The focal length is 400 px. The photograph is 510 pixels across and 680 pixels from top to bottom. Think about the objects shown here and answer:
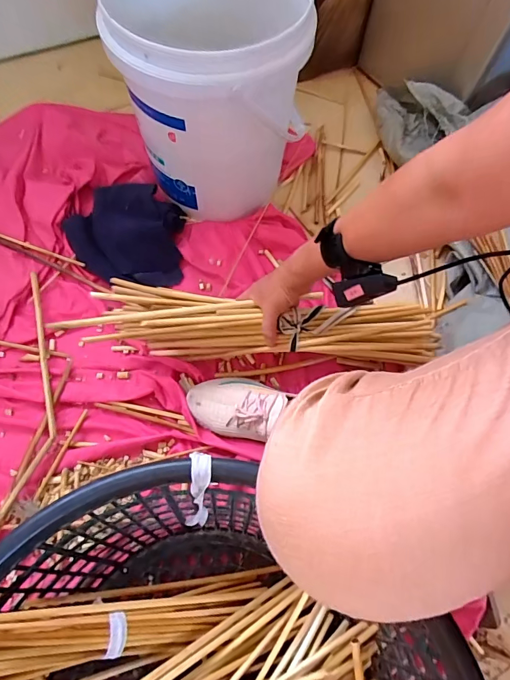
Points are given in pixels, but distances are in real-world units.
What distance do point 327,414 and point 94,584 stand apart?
1.599ft

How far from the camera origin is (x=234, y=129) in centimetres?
57.5

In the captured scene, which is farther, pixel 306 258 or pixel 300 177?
pixel 300 177

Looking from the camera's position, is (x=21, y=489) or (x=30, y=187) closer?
(x=21, y=489)

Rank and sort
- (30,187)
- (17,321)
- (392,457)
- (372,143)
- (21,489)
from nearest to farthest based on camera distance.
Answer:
(392,457)
(21,489)
(17,321)
(30,187)
(372,143)

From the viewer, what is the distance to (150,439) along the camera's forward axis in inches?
23.47

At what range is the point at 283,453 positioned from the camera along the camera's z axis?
201mm

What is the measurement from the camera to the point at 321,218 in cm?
77.1

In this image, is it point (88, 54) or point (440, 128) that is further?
point (88, 54)

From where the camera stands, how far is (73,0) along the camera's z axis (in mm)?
857

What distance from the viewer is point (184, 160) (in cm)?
63.1

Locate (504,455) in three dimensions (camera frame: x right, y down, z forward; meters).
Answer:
(0.113, 0.052, 0.182)

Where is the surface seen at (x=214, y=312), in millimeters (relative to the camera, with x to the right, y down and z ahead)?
(-57, -39, 564)

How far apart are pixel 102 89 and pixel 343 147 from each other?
56.0 cm

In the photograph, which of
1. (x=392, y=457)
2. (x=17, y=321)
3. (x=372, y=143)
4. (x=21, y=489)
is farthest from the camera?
(x=372, y=143)

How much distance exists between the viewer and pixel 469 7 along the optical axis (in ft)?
2.37

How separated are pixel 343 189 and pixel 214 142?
0.31m

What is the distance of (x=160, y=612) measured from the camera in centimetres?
43.0

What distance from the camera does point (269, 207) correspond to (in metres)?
0.76

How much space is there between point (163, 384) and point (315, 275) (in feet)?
0.94

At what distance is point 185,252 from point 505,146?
55.1 cm

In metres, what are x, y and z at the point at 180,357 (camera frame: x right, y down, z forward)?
(-0.116, 0.027, 0.625)

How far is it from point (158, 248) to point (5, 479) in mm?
427
